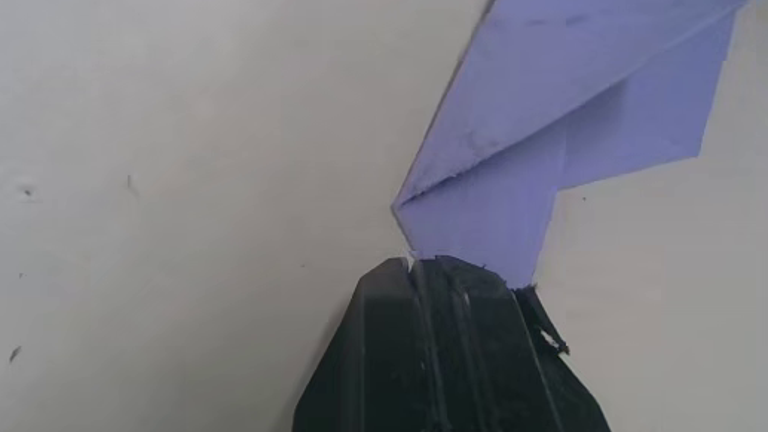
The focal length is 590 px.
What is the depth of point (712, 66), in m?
0.12
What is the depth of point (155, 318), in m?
0.09
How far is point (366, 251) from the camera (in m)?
0.10
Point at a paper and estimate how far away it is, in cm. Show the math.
Position in the image: (608, 20)
Edges: (491, 8), (709, 111)
Apparent size = √((709 − 491)² + (111 − 8)²) = 241 px
Actual size ≈ 5.0 cm
Distance from the camera = focal length × actual size / apparent size = 590 × 5.0 / 241 = 12.2 cm
